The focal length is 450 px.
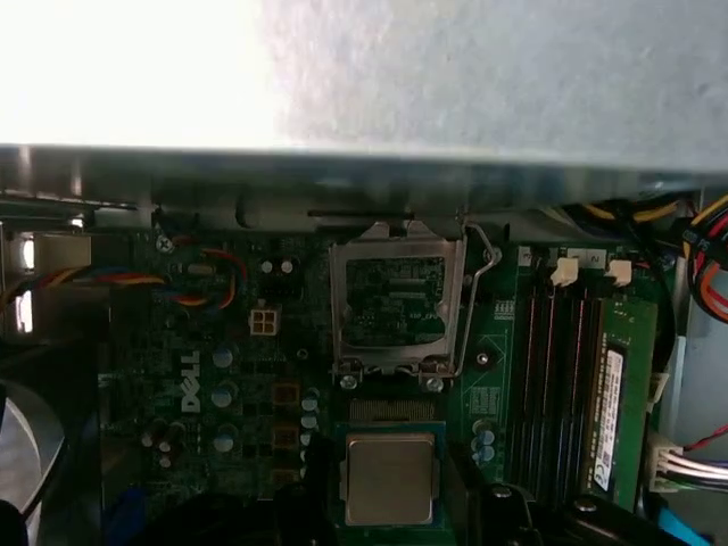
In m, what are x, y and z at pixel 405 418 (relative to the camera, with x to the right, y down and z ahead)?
(0.017, 0.058, 0.187)

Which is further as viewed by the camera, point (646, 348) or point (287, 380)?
point (287, 380)

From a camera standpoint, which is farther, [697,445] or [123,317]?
[697,445]

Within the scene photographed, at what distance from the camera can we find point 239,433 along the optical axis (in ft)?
0.622

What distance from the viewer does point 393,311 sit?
17.8 centimetres

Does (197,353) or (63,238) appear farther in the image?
(197,353)

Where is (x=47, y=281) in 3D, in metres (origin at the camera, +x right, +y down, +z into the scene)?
(-0.076, 0.001, 0.107)

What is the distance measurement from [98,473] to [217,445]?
52 millimetres

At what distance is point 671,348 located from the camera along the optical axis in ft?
0.579

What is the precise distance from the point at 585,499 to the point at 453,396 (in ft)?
0.284

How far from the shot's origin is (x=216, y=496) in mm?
102

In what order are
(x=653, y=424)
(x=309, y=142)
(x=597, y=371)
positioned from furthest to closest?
1. (x=653, y=424)
2. (x=597, y=371)
3. (x=309, y=142)

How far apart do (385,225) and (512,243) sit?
0.063 metres

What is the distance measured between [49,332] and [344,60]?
0.159 metres

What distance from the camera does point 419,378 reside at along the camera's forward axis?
0.186 metres

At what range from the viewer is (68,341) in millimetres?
123

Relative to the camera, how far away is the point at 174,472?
19.1cm

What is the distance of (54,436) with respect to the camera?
127mm

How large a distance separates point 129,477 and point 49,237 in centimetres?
9.8

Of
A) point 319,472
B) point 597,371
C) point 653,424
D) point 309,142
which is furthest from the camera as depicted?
point 653,424

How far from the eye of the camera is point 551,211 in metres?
0.180

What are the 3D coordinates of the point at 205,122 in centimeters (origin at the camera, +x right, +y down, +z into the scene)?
(-1.4, -1.4, 4.0)

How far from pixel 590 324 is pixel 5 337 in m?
0.214
